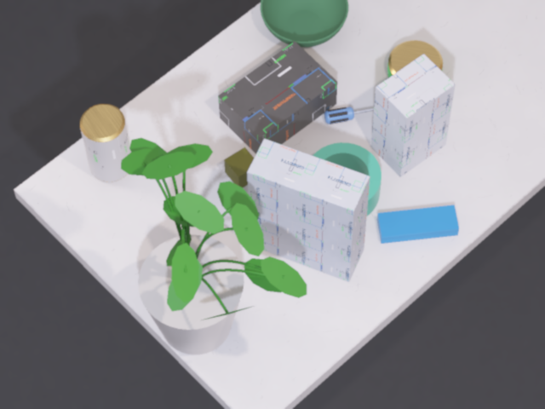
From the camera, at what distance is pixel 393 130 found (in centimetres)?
228.7

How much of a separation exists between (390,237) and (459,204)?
126 mm

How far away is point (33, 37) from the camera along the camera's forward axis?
3.311 meters

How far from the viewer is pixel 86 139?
2278 millimetres

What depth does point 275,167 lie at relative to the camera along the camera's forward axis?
6.994ft

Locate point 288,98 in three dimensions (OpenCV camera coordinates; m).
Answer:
(0.024, -0.160, 2.364)

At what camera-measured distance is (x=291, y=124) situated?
237.4cm

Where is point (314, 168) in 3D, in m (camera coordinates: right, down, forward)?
(0.057, -0.049, 2.130)

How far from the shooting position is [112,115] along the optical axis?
7.494ft

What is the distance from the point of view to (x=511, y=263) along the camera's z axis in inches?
119.27

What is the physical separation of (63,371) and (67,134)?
1.718ft

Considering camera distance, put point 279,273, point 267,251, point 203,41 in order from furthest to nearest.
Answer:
point 203,41
point 267,251
point 279,273

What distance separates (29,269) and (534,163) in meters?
1.107

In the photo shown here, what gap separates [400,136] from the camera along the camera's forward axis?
2279 millimetres

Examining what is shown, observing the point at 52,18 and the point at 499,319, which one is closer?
the point at 499,319

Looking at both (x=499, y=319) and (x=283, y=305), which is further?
(x=499, y=319)

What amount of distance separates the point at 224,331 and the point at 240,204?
258 millimetres
